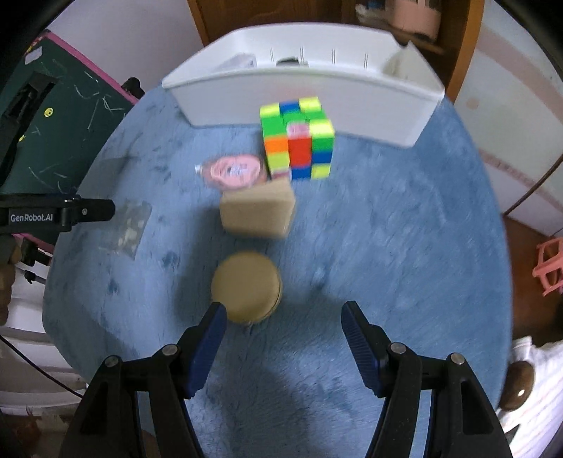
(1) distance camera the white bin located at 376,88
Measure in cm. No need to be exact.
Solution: 14 cm
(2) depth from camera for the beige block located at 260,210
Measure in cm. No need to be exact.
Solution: 16 cm
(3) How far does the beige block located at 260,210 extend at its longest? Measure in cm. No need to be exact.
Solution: 6 cm
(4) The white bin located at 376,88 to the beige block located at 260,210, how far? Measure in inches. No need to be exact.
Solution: 6 in
